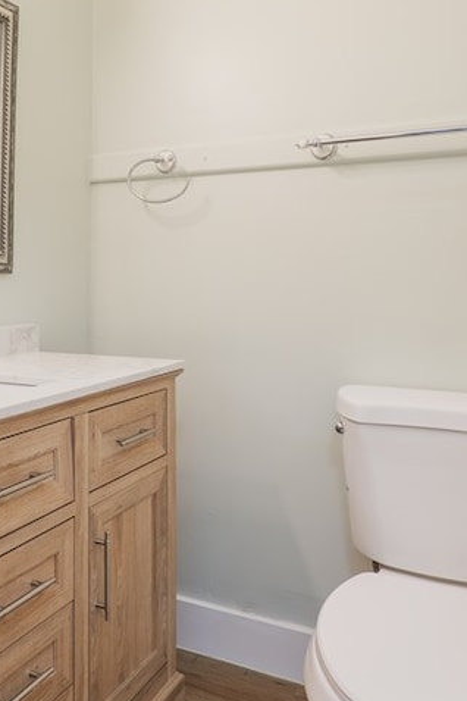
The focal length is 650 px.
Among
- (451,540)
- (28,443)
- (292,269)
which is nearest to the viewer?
(28,443)

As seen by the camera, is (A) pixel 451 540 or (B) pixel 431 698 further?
(A) pixel 451 540

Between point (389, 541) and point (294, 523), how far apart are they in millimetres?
378

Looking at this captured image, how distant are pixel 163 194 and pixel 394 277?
28.3 inches

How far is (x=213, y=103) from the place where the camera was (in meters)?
1.83

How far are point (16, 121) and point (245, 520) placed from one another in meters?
1.30

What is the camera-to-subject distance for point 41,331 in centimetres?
186

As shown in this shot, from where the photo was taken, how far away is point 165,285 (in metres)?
1.96

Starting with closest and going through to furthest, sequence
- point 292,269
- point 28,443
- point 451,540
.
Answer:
point 28,443
point 451,540
point 292,269

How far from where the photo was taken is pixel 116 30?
1.94 metres

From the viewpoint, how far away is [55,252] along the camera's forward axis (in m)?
1.89

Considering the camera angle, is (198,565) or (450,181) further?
(198,565)

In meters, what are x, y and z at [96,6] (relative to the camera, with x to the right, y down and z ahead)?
(-0.45, -1.12, 1.97)

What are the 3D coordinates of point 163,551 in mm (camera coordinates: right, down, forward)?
(-173, 468, 1611)

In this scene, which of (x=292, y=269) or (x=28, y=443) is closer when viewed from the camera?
(x=28, y=443)

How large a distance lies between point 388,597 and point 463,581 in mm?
212

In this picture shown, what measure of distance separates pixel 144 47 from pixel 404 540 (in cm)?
154

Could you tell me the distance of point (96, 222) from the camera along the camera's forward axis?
6.67 feet

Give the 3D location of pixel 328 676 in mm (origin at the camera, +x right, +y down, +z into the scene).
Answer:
(152, 538, 1193)

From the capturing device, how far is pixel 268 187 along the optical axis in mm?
1794

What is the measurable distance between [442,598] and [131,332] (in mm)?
1095

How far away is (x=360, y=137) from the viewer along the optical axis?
1.64m

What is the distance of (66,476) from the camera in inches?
48.9
